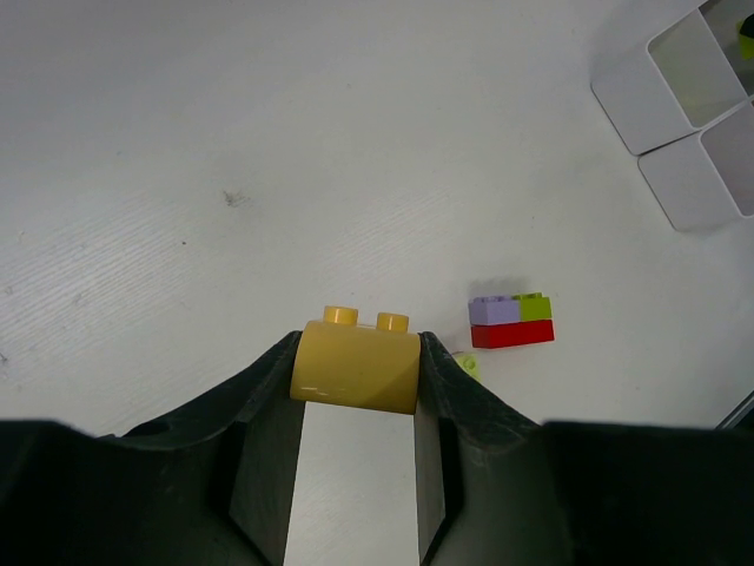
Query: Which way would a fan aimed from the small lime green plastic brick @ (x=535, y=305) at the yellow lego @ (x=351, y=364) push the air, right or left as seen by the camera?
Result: left
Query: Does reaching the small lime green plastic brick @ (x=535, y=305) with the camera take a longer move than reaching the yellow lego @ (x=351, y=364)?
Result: yes
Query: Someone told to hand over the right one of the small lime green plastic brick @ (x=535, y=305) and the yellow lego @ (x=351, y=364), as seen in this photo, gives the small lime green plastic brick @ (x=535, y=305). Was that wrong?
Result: no
